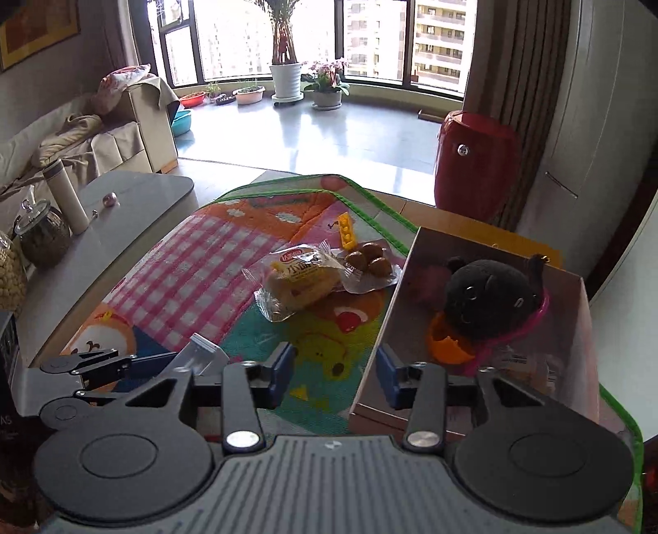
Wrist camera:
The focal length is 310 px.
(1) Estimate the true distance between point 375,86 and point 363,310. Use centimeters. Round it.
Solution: About 285 cm.
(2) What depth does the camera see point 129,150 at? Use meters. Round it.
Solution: It's about 1.32 m away.
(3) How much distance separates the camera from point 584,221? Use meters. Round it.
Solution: The depth is 0.67 m.
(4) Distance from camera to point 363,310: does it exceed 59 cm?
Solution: no
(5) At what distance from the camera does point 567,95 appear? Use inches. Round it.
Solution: Around 22 in.
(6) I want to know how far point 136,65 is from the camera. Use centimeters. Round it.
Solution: Around 124 cm.
